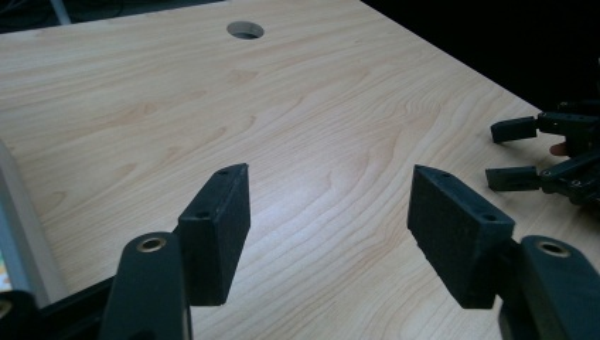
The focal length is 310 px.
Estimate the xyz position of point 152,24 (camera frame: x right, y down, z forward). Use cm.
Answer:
(-18.7, -18.3, 38.4)

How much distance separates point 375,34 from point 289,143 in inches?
11.24

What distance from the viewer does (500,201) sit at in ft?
0.957

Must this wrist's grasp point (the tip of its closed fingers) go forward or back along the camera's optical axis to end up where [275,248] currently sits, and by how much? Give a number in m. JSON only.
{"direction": "forward", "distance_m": 0.110}

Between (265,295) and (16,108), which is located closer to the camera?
(265,295)

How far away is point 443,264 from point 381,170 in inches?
8.33

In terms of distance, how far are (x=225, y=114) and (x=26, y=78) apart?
0.189m

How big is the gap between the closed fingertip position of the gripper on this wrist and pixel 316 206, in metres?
0.140

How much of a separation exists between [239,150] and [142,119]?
0.313ft

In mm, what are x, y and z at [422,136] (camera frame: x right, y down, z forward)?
(132, -37, 333)

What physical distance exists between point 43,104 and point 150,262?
0.992ft

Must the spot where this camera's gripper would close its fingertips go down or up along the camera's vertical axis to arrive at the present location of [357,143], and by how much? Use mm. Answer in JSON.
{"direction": "up", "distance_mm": 34}

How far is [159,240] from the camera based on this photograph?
68mm

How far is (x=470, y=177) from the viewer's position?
0.305 metres

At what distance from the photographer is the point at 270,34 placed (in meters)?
0.417

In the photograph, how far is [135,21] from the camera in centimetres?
38.0

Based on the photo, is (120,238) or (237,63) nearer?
(120,238)

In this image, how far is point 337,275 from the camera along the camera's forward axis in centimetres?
21.8

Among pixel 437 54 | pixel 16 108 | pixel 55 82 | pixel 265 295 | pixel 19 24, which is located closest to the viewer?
pixel 265 295

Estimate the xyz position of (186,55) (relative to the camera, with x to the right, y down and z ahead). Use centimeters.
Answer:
(-13.2, -13.2, 35.4)

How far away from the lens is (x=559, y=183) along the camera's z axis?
9.94 inches

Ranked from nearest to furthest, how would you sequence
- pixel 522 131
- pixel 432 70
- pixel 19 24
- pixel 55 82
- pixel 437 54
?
pixel 55 82
pixel 522 131
pixel 432 70
pixel 437 54
pixel 19 24

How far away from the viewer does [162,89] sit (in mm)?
310

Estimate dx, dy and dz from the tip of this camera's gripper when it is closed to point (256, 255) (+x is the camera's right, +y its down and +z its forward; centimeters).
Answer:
(-4.0, 5.3, 10.4)

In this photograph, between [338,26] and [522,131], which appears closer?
[522,131]

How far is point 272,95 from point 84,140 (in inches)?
7.06

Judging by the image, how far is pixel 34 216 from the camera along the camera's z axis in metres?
0.201
